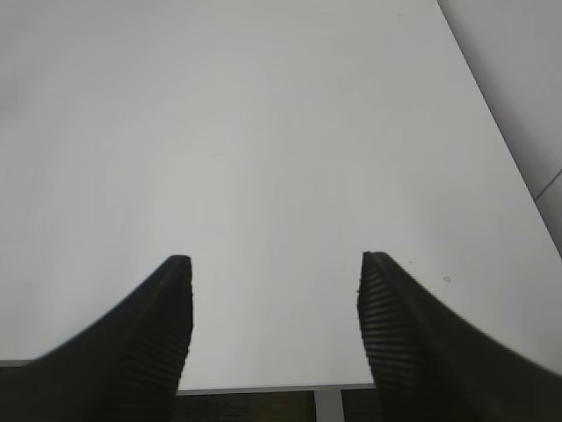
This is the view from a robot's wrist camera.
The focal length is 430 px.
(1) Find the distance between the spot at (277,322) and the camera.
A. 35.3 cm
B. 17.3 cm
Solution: A
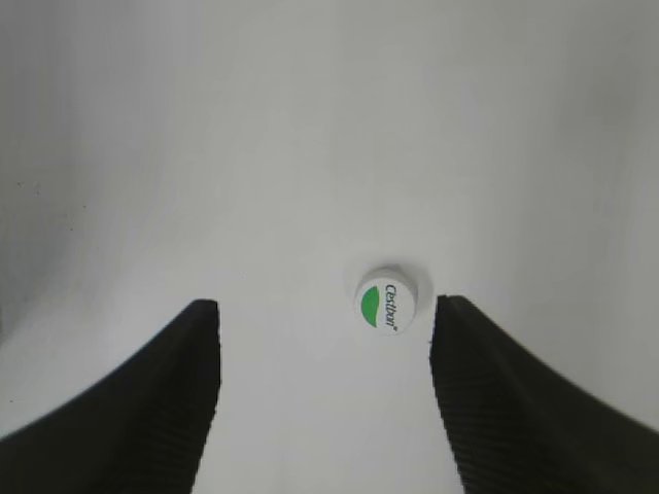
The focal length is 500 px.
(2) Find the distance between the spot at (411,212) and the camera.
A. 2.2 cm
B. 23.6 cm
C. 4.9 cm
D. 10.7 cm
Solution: B
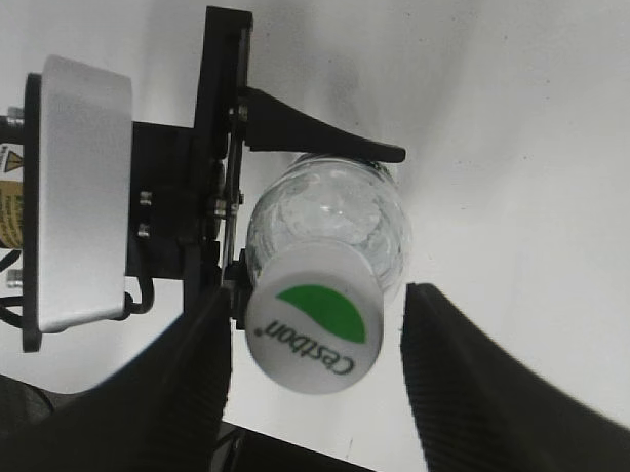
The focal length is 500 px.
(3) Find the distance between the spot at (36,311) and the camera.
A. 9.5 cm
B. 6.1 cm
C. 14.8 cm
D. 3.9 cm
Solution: C
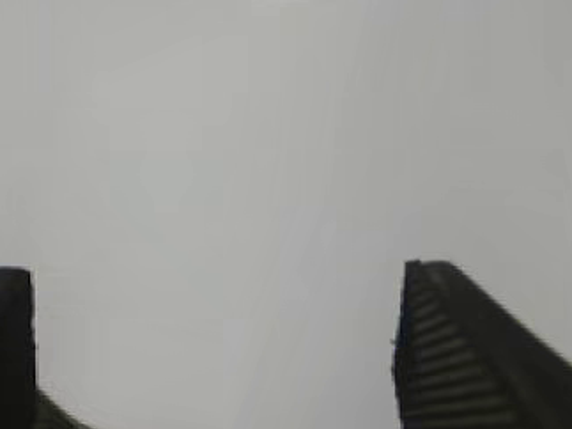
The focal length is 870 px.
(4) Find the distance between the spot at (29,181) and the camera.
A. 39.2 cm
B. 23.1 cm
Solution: A
